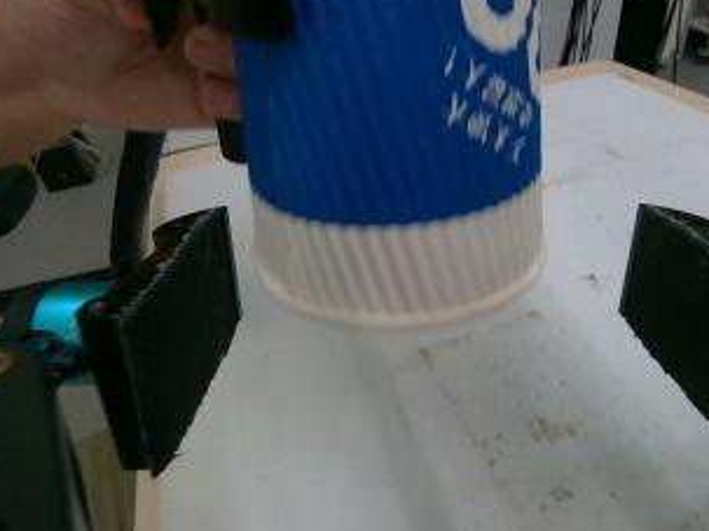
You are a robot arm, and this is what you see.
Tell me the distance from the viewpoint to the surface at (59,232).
around 183.3 centimeters
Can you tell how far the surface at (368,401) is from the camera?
around 25.8 centimeters
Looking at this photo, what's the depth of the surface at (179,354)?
around 8.3 centimeters
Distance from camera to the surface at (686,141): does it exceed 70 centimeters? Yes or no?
no
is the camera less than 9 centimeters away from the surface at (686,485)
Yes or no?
no
